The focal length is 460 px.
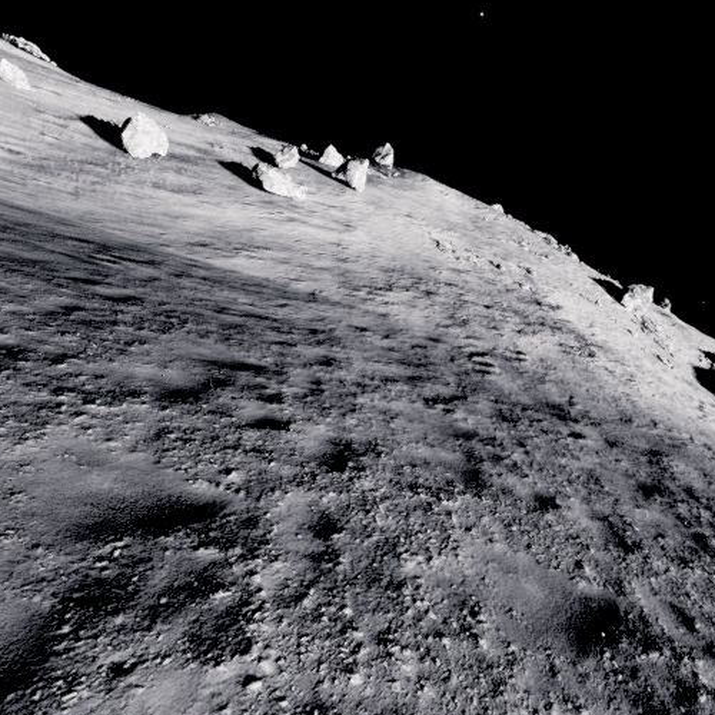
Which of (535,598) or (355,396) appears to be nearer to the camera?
(535,598)

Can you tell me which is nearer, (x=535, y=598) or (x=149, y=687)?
(x=149, y=687)

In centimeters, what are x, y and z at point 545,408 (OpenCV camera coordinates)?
(509, 141, 1253)

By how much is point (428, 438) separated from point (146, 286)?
7.19 m

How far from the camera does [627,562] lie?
5.67 metres

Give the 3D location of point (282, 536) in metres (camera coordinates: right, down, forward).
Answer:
(-0.64, 1.54, 3.79)

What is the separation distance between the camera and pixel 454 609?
369 cm

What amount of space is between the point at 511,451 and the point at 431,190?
2169 inches

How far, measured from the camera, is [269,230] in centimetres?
2308

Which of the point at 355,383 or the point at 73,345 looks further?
the point at 355,383

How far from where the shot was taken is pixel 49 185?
17767 mm

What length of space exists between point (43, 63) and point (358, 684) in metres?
55.2

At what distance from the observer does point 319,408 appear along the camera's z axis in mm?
6979

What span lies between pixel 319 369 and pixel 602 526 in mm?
5315

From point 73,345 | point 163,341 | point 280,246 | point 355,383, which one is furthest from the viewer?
point 280,246

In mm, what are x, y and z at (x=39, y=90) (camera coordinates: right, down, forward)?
(-20273, -16852, 29850)

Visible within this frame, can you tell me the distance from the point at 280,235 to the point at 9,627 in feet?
72.9

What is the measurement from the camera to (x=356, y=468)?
18.0 feet

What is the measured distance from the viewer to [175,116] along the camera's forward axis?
3893 cm

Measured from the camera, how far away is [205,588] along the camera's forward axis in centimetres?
299

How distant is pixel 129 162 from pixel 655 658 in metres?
28.2

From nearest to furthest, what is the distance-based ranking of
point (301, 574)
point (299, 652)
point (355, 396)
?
1. point (299, 652)
2. point (301, 574)
3. point (355, 396)

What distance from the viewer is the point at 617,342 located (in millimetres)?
35973
